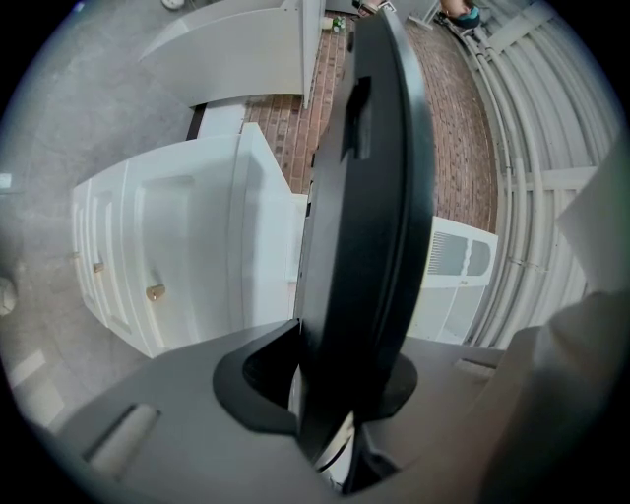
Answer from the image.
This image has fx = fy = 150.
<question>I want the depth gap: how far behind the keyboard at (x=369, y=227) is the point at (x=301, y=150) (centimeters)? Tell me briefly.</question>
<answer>About 67.4 cm further away.</answer>
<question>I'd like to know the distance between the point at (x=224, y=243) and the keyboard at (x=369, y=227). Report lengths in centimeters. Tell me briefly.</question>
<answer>Roughly 13.8 cm.</answer>
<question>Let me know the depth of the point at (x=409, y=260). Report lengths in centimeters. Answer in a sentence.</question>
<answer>The point at (x=409, y=260) sits about 4.5 cm away.</answer>
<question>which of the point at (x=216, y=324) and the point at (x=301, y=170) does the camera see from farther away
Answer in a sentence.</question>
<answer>The farther one is the point at (x=301, y=170).</answer>
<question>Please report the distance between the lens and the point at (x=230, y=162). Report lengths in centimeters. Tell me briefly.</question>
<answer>12.5 cm or so.</answer>
